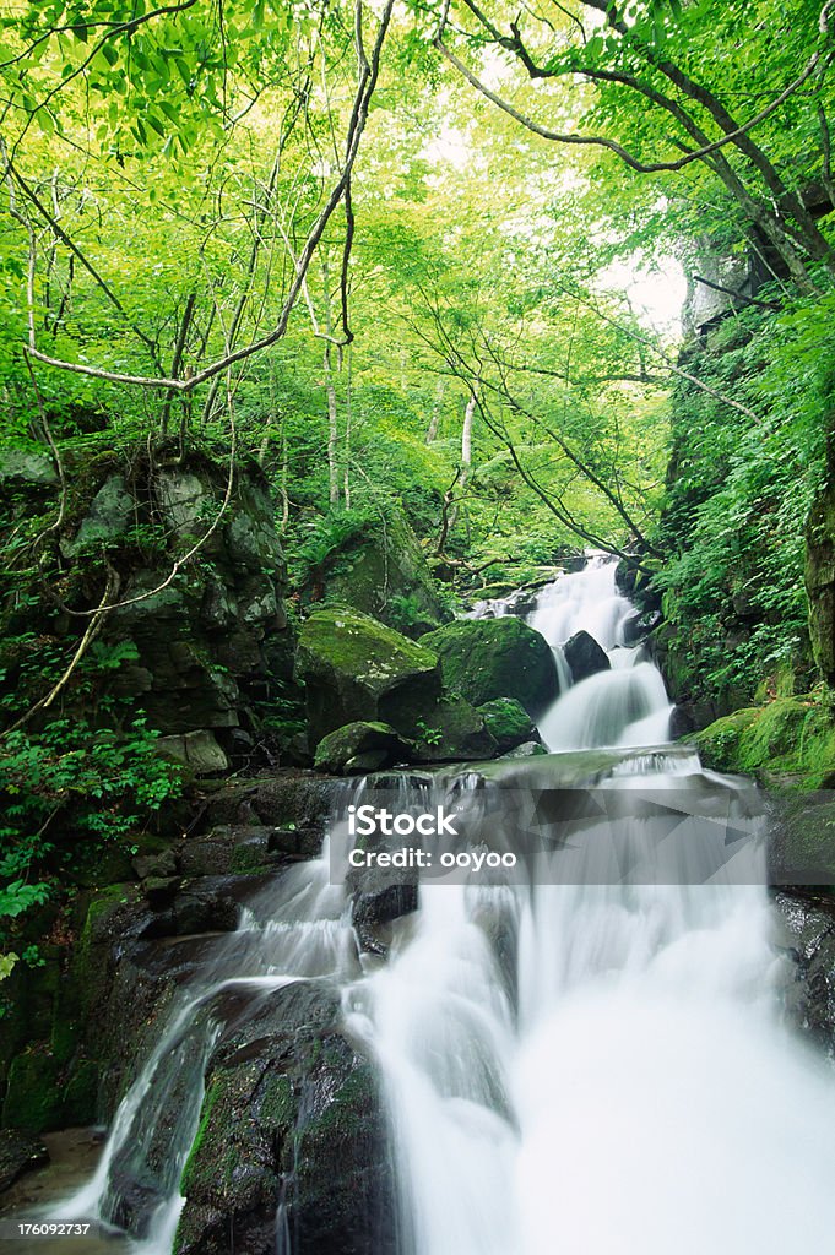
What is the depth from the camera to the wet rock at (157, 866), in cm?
533.6
